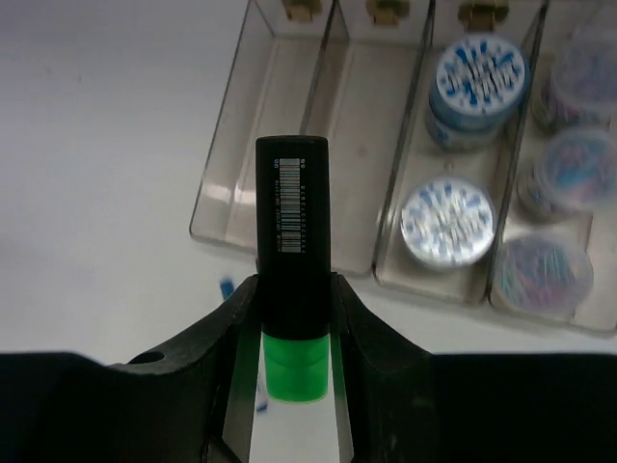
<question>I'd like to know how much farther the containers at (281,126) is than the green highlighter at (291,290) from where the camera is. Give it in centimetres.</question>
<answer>25</answer>
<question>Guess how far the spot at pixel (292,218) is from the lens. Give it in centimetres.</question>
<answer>12</answer>
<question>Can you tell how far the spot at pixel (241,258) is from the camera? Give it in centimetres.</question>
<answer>37</answer>
